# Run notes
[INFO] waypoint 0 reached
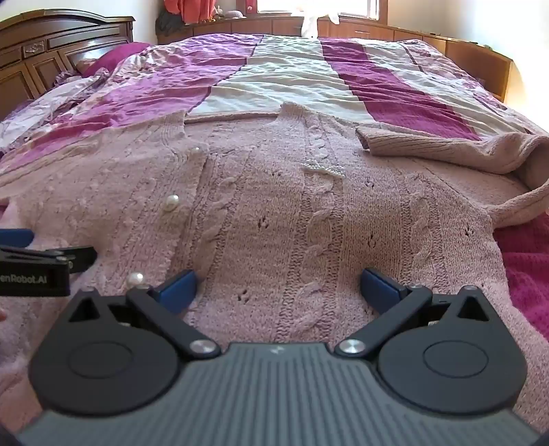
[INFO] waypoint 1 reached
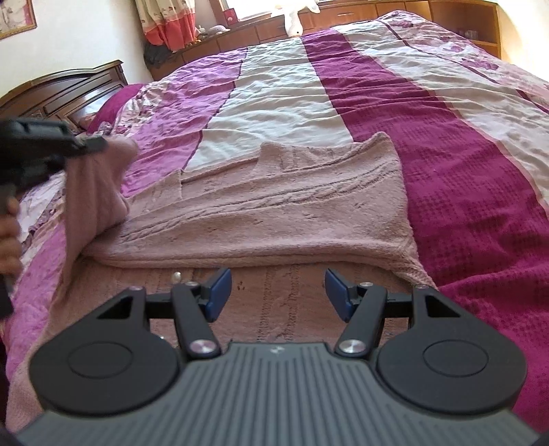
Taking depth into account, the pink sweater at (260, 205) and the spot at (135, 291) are 7.2 inches apart.
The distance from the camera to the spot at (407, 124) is 12.4 inches.
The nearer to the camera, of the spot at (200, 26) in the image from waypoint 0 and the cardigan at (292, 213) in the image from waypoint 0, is the cardigan at (292, 213) in the image from waypoint 0.
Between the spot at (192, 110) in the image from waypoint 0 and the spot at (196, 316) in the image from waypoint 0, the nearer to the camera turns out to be the spot at (196, 316) in the image from waypoint 0.
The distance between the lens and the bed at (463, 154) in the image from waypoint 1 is 9.2 inches.
